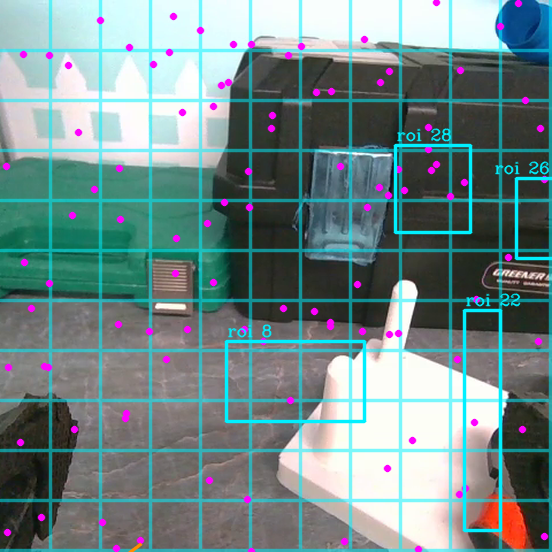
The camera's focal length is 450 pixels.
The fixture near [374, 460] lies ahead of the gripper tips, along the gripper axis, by 4 inches.
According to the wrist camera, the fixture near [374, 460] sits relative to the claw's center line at 4 inches down.
